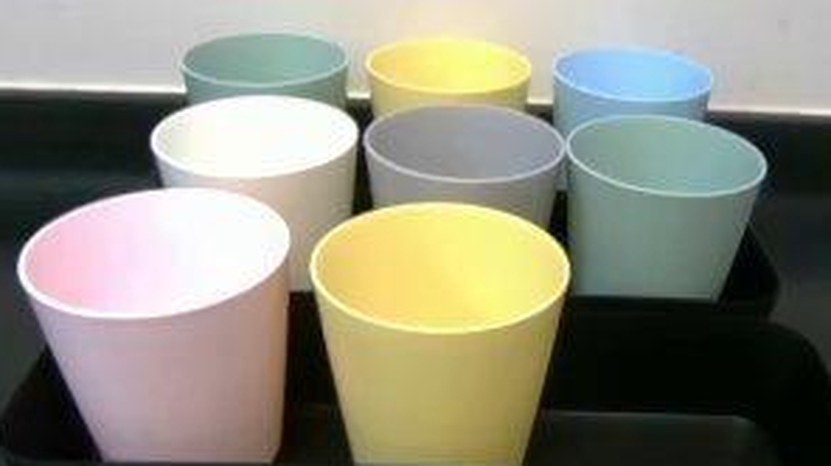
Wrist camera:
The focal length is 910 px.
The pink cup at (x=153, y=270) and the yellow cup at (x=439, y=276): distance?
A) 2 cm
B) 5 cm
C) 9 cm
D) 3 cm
C)
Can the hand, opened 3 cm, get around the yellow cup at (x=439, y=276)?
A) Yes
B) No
B)
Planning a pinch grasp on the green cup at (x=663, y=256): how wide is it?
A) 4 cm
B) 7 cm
B)
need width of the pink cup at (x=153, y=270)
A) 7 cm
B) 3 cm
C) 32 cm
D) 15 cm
A)
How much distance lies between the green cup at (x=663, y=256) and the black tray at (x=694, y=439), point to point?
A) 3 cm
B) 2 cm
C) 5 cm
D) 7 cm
D)
